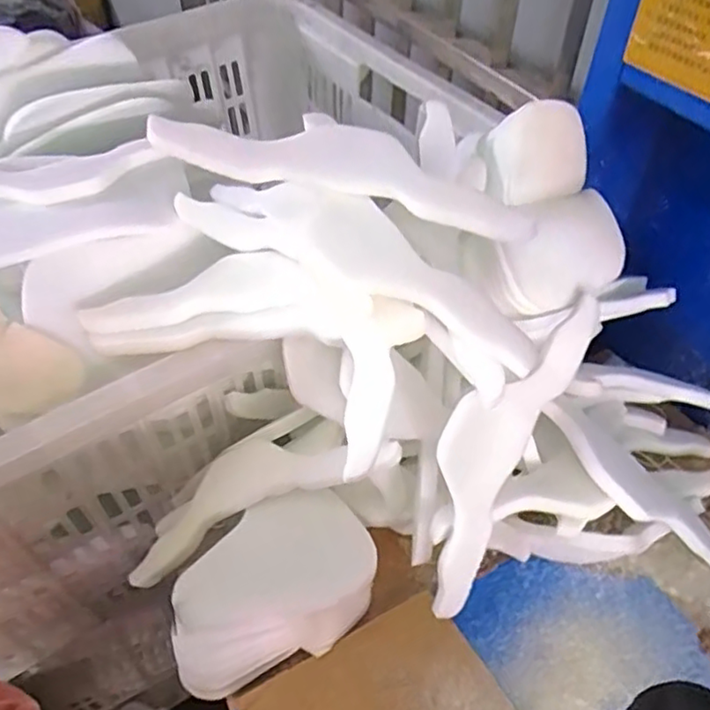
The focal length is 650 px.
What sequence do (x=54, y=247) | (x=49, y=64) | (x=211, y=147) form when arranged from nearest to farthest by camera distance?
(x=211, y=147)
(x=54, y=247)
(x=49, y=64)

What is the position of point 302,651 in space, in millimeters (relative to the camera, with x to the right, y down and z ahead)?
(-37, 209, 461)

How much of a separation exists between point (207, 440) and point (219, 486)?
7.7 centimetres

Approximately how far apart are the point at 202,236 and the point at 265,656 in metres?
0.32

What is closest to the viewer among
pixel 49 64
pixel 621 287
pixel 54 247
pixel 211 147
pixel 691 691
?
pixel 691 691

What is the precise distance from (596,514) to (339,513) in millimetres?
188

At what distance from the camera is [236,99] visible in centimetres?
93.4

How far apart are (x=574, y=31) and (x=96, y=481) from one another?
1.998 feet

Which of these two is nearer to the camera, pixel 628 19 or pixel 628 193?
pixel 628 19

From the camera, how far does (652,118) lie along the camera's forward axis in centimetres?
53.0

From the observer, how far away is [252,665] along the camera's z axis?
448mm

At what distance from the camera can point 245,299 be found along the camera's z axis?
0.49m

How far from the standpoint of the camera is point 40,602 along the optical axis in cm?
61.7

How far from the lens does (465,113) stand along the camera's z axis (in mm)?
712

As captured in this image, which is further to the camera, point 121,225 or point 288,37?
point 288,37

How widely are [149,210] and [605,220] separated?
351 millimetres

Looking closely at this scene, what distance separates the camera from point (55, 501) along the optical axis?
517 millimetres

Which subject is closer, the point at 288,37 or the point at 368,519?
the point at 368,519

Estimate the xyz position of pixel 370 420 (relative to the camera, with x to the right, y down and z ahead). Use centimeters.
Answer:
(0.9, 4.0, 40.3)

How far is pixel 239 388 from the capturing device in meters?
0.56

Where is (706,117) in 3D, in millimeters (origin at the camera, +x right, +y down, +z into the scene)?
(222, -150, 413)

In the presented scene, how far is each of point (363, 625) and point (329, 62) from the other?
0.71 meters

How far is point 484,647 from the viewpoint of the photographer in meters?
0.47
